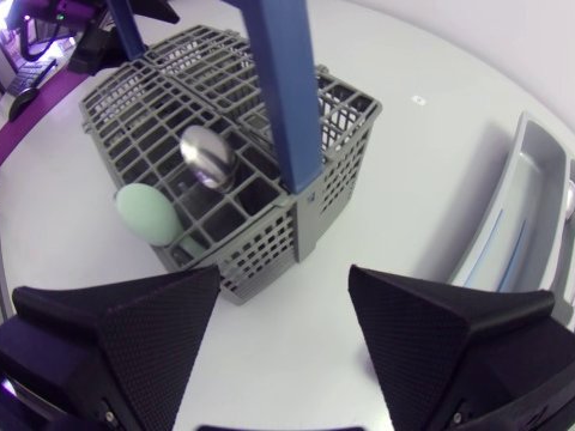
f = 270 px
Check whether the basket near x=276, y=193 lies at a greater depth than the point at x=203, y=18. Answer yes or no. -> no
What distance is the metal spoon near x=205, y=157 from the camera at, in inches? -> approx. 4.5 in
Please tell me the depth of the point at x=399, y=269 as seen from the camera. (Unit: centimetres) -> approx. 22.2 cm
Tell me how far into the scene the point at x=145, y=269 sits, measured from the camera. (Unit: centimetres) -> approx. 23.5 cm
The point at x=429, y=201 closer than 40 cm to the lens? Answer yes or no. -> yes
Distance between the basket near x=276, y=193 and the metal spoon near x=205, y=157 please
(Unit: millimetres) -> approx. 36 mm
